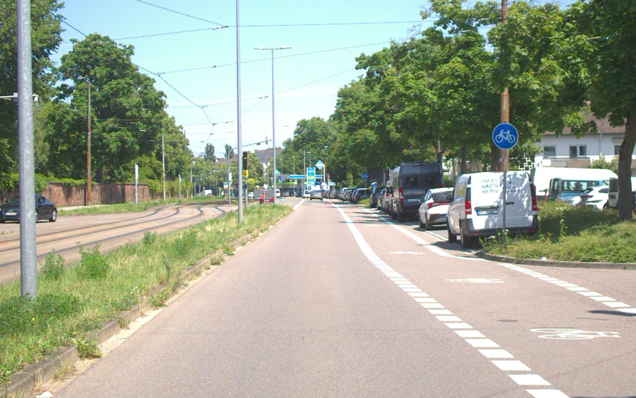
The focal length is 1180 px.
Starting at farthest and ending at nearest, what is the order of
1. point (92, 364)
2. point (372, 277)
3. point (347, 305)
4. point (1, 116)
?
1. point (1, 116)
2. point (372, 277)
3. point (347, 305)
4. point (92, 364)

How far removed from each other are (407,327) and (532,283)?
241 inches

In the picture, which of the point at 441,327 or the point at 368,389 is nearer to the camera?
the point at 368,389

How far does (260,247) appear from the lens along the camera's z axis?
28.2 m

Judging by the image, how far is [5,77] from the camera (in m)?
65.2

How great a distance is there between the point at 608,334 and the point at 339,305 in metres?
3.86

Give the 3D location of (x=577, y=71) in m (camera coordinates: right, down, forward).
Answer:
(5.98, -2.90, 27.27)

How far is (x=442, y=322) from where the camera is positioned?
44.3 feet

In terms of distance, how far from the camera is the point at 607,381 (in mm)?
9649

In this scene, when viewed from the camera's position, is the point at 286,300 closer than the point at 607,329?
No

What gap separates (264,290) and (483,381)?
7.93m

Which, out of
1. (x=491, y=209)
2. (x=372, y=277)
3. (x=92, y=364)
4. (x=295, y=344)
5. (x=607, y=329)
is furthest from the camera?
(x=491, y=209)

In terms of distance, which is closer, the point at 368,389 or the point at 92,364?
the point at 368,389

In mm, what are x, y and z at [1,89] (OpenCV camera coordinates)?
(-17630, -6042, 65962)

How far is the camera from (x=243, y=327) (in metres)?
12.8

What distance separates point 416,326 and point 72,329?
3977 millimetres

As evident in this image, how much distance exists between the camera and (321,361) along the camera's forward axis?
10.5 m

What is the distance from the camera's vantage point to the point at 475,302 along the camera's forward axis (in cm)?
1565

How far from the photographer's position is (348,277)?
1984 cm

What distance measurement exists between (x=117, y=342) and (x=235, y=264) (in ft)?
36.9

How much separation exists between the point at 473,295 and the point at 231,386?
805cm

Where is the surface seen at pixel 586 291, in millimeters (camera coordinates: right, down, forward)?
(3870, 1330, 17068)

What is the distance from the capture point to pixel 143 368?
9.96 meters
